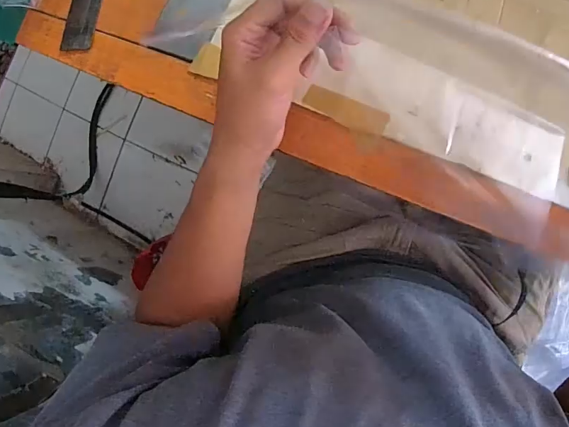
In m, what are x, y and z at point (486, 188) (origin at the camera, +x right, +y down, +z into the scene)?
(0.183, -0.018, 0.366)

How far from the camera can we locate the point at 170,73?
421mm

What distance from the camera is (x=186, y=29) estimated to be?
1.361 feet

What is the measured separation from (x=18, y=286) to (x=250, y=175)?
65.7 centimetres

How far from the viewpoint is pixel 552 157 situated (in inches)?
13.62

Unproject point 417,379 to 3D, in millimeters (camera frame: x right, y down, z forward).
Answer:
(86, 114, 269)

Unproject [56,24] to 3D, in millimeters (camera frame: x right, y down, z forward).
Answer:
(-288, -221, 450)

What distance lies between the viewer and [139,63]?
428mm

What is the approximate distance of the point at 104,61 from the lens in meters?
0.438

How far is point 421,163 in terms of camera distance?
1.240ft

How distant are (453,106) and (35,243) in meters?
0.990

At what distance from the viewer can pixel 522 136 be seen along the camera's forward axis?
351 mm

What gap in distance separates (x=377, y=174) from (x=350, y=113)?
6.0 cm

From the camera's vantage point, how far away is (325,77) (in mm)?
382

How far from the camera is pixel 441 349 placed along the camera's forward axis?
0.313 metres
